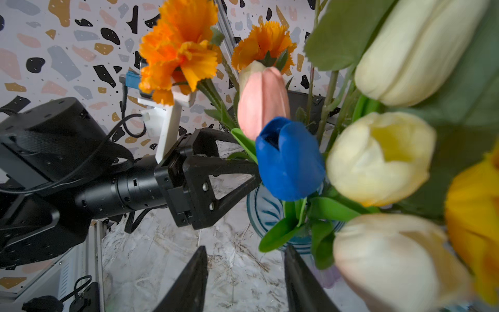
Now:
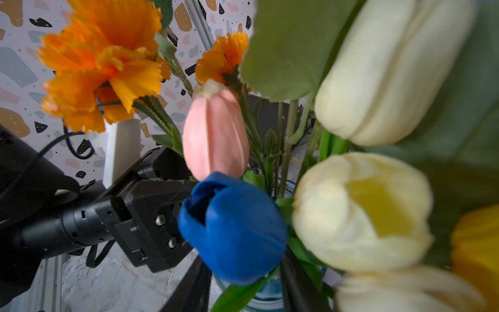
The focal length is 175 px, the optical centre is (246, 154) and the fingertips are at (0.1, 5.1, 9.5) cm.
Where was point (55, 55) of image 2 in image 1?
[153, 51]
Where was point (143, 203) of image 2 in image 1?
[196, 171]
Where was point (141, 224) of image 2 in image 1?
[192, 187]
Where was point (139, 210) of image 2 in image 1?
[193, 176]
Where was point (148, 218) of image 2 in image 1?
[197, 183]
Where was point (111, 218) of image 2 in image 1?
[167, 183]
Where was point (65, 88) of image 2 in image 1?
[156, 73]
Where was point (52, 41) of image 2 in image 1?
[150, 41]
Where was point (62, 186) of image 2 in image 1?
[125, 156]
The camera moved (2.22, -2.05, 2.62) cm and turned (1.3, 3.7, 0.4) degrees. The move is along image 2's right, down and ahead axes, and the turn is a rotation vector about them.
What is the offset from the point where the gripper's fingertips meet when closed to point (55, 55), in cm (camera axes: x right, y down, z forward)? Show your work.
In image 1: (153, 51)
Lens distortion: small
Without the rotation = (153, 51) rotated by (-1.3, -3.7, -0.4) degrees = (139, 53)
Parallax in x = 139 - 55 = 84 px
Pixels from centre = 139 - 246 = -107 px
Depth = (focal length * move right - pixels from centre * move ahead) / parallax = (175 * 2.22 - (-107) * 2.62) / 84 = (388.5 - (-280.34)) / 84 = 668.84 / 84 = 8.0 cm
Right of the camera ≈ -8.7 cm
Down from the camera ≈ -4.2 cm
From the fingertips = (right, down, depth) - fingertips = (-8.7, -4.2, 8.0) - (0.1, 5.1, 9.5) = (-8.8, -9.3, -1.5) cm
Between the fingers? no
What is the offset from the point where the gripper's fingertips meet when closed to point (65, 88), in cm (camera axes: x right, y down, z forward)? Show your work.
In image 1: (156, 73)
Lens distortion: small
Without the rotation = (156, 73) rotated by (-1.3, -3.7, -0.4) degrees = (142, 76)
Parallax in x = 142 - 65 = 77 px
Pixels from centre = 142 - 246 = -104 px
Depth = (focal length * move right - pixels from centre * move ahead) / parallax = (175 * 2.22 - (-104) * 2.62) / 77 = (388.5 - (-272.48)) / 77 = 660.98 / 77 = 8.6 cm
Right of the camera = (x - centre x) * depth / focal length = (65 - 246) * 8.6 / 175 = -8.9 cm
Down from the camera = (y - centre y) * depth / focal length = (88 - 154) * 8.6 / 175 = -3.2 cm
From the fingertips = (right, down, depth) - fingertips = (-8.9, -3.2, 8.6) - (0.1, 5.1, 9.5) = (-9.0, -8.3, -0.9) cm
Between the fingers? no
